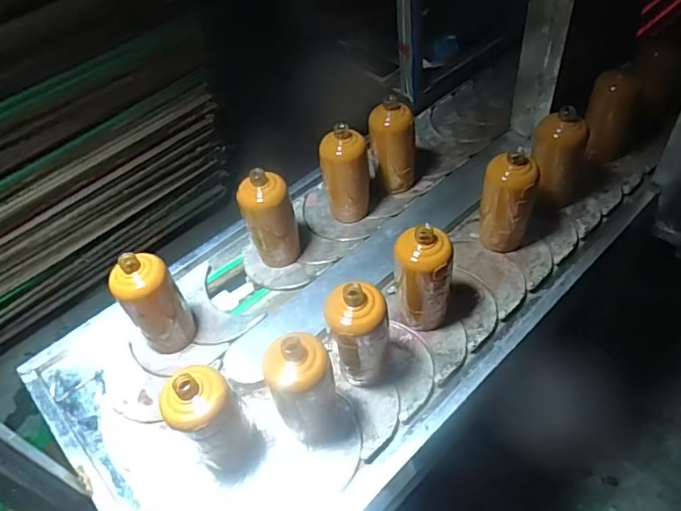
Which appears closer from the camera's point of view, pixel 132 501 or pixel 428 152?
pixel 132 501

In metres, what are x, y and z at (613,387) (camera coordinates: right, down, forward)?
(0.711, 0.344, 1.391)

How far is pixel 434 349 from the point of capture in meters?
0.801

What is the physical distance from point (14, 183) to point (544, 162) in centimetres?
134.6

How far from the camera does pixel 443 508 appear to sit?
52.90 inches

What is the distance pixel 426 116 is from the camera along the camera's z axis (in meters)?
1.181

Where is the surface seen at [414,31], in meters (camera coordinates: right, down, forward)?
(0.158, -0.481, 1.146)

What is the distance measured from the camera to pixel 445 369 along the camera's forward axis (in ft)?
2.507

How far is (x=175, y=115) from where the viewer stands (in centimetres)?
171.3

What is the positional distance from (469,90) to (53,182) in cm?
116.4

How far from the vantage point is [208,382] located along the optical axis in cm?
62.1

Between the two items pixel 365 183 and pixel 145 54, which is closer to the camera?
pixel 365 183

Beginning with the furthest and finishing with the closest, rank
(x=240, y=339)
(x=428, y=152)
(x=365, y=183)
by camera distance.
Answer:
(x=428, y=152)
(x=365, y=183)
(x=240, y=339)

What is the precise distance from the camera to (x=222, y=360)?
2.702 feet

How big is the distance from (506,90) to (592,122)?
25.5 cm

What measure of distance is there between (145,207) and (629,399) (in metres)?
1.532

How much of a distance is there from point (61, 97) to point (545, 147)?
1.279 meters

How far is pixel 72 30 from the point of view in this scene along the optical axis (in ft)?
4.710

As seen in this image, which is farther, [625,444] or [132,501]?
[625,444]

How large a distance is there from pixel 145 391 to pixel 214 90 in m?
1.189

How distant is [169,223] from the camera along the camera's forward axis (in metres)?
1.806

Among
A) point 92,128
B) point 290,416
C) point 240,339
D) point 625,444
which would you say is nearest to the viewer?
point 290,416

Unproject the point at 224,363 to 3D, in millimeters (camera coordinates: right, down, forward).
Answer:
(-179, 166, 821)
